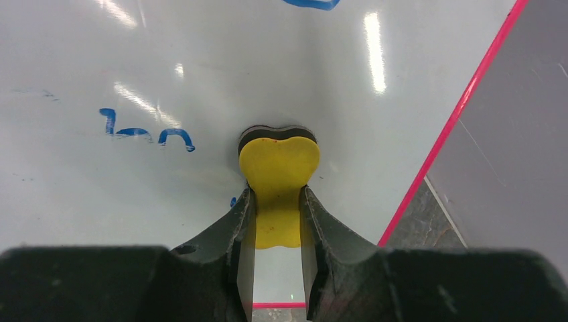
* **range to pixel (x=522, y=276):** 0.033 metres
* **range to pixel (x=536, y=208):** 0.284 metres
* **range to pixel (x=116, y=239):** 0.166 metres
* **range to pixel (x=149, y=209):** 0.160 metres
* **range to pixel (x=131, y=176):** 0.147 metres
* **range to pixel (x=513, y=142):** 0.269 metres
